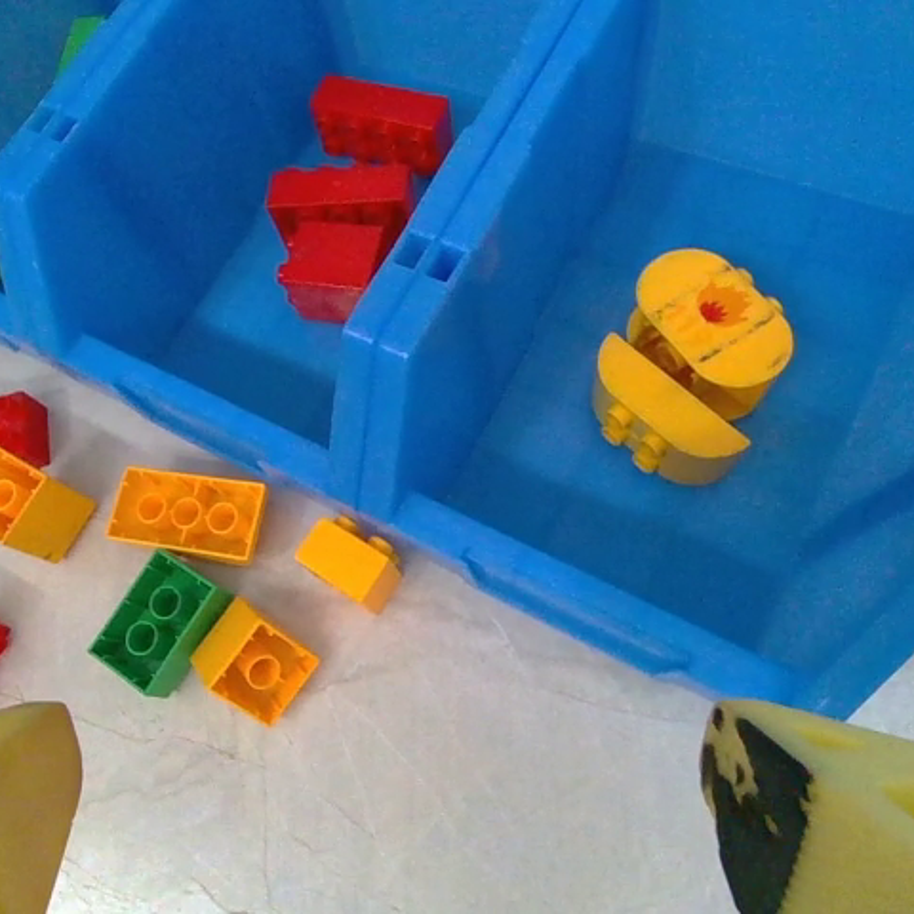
<question>Suppose the lens faces south horizontally: is the green brick located at [158, 619] more to the east or west of the image centre?
Options: east | west</question>
<answer>east</answer>
<question>Pulling the orange brick located at [254, 661] to centre it in the picture: is the trailing edge its right or left side?
Options: right | left</question>
<answer>left</answer>
<question>In the picture, is moving to the orange brick located at [254, 661] from the centre a move away from or towards the right edge?
Options: towards | away from</question>
<answer>away from</answer>
